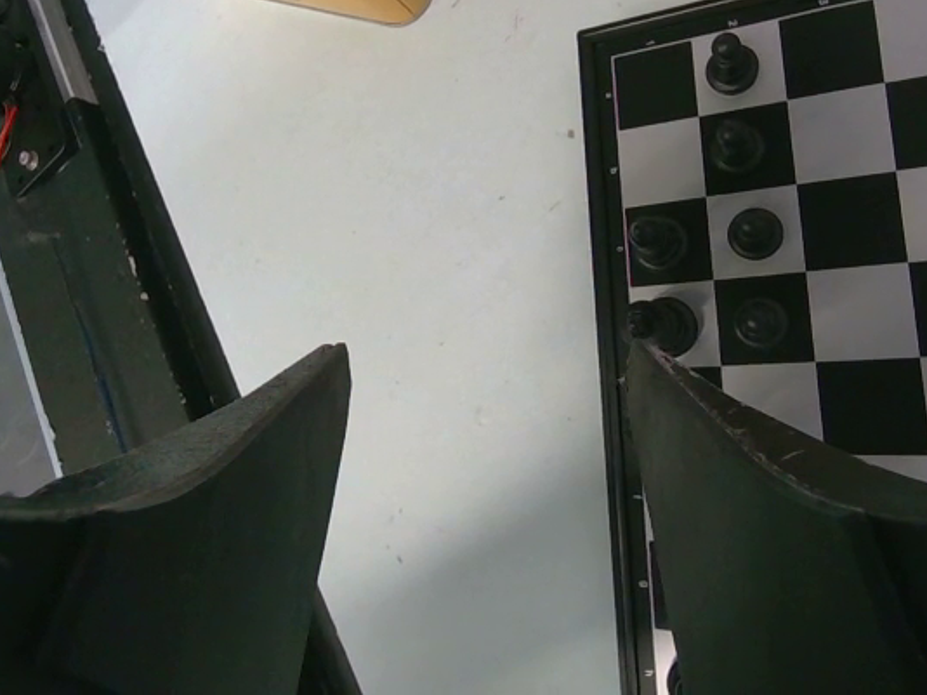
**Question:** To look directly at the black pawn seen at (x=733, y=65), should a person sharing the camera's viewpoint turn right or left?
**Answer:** Right

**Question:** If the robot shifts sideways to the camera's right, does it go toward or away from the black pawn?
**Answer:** Toward

